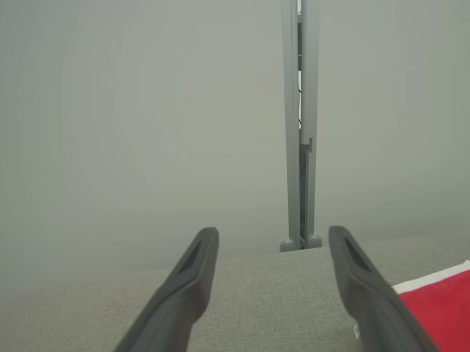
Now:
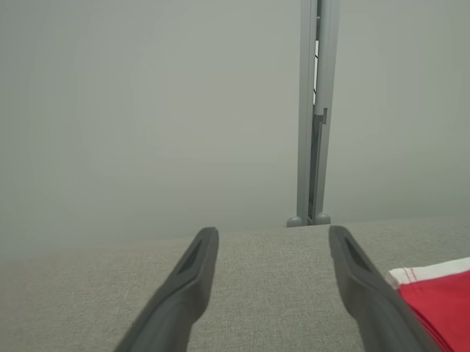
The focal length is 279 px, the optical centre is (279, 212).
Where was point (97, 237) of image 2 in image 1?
[98, 266]
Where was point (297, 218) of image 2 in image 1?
[290, 241]
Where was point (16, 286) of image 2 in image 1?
[27, 320]
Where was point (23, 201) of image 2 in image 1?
[26, 235]
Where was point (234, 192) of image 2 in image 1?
[228, 218]
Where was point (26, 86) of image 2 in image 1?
[30, 128]
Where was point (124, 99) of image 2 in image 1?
[123, 136]
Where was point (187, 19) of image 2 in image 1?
[179, 63]
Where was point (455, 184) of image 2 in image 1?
[438, 201]
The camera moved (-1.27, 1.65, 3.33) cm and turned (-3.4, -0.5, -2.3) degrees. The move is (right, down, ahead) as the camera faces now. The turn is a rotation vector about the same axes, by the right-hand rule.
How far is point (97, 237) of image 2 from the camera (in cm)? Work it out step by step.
Match in image 1: (98, 266)
Lens distortion: small
Without the rotation = (98, 266) rotated by (3.4, 0.5, 2.3) degrees = (101, 242)
Parallax in y = 242 - 237 = 5 px, too small to triangulate
Estimated depth ≈ 67.6 cm
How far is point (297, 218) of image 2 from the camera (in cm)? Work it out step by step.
Match in image 1: (290, 241)
Lens distortion: small
Without the rotation = (290, 241) rotated by (3.4, 0.5, 2.3) degrees = (292, 225)
Parallax in y = 225 - 218 = 7 px, too small to triangulate
Estimated depth ≈ 72.2 cm
